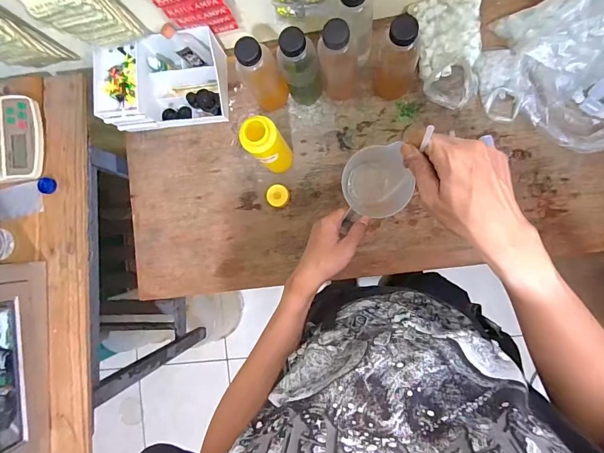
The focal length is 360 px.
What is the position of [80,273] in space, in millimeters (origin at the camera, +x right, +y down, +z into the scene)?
(-421, 89, 688)

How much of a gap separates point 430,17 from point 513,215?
0.49m

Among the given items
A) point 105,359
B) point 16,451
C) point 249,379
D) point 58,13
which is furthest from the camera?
point 105,359

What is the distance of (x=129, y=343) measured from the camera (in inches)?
54.89

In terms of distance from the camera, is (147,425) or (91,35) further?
(147,425)

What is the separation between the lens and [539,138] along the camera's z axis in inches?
25.69

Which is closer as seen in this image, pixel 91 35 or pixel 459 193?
pixel 459 193

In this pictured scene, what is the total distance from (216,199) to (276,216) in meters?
0.13

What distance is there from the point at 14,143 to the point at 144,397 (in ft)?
3.80

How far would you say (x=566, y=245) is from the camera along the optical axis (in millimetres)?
648

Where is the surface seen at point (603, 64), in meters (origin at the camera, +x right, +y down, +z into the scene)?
(0.467, -0.252, 0.561)

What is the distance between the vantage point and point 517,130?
66.7 cm

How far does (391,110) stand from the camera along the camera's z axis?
0.70m

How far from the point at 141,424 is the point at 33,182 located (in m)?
1.18

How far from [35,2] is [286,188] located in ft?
1.51

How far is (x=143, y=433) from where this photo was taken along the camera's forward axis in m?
1.46

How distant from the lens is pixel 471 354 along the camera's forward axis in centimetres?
33.8

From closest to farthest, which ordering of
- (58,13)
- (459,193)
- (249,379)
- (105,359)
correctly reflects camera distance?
(459,193), (249,379), (58,13), (105,359)

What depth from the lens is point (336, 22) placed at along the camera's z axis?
0.53 meters

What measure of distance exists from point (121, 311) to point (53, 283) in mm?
511

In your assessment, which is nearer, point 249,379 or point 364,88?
point 249,379

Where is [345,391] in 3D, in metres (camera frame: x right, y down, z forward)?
(0.034, 0.130, 0.286)

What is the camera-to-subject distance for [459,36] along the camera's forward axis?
64.0 cm
